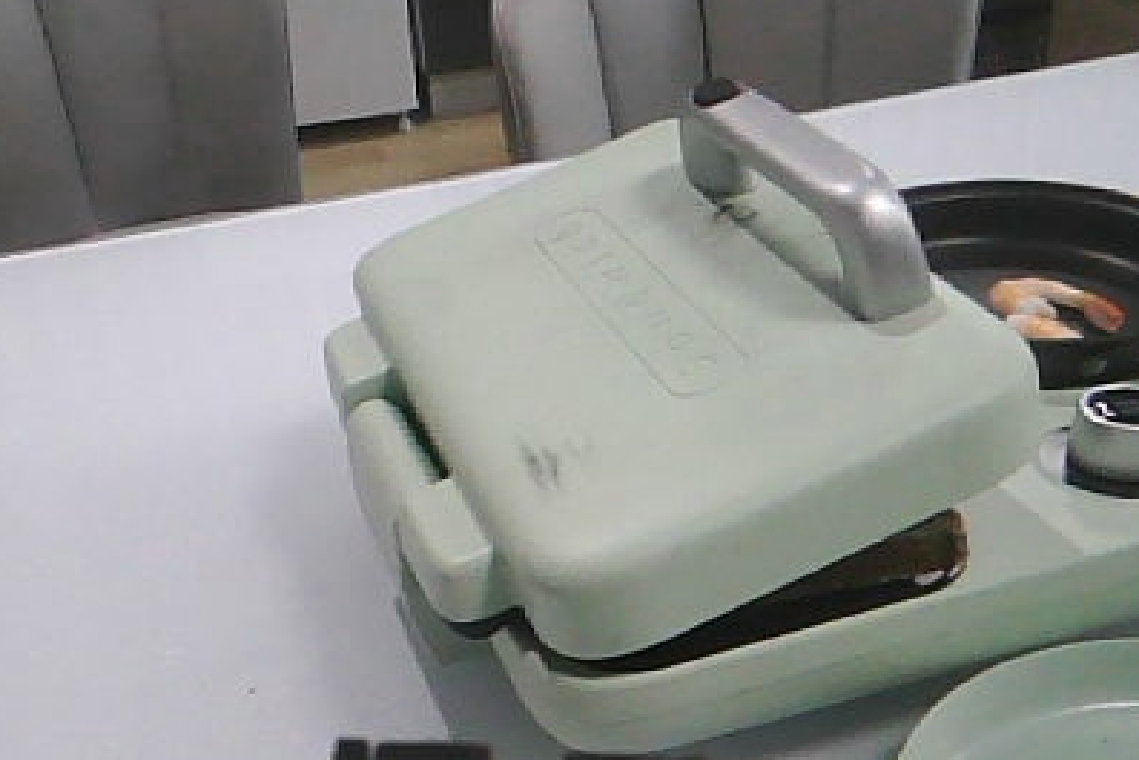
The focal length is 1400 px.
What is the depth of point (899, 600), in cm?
42.1
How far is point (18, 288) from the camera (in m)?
0.819
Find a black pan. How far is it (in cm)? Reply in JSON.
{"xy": [1128, 250], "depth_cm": 60.6}
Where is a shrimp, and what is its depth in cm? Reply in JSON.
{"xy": [1022, 293], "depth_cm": 57.5}
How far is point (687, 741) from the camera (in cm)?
42.1
